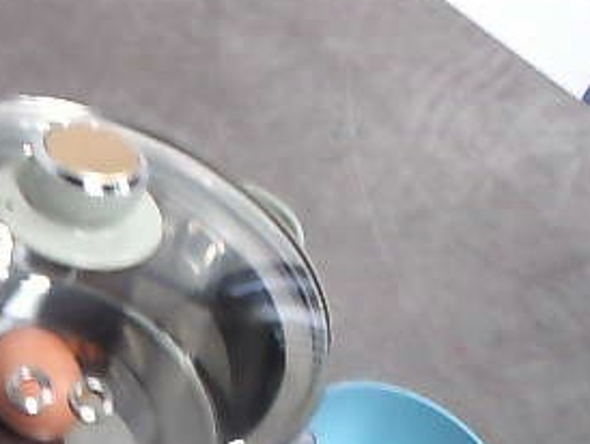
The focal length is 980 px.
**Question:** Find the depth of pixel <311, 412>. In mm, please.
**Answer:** Pixel <311, 412> is at a depth of 409 millimeters.

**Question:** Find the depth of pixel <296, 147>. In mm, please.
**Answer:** Pixel <296, 147> is at a depth of 831 millimeters.

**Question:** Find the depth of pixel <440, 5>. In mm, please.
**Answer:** Pixel <440, 5> is at a depth of 1206 millimeters.

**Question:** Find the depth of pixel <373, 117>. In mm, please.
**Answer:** Pixel <373, 117> is at a depth of 921 millimeters.

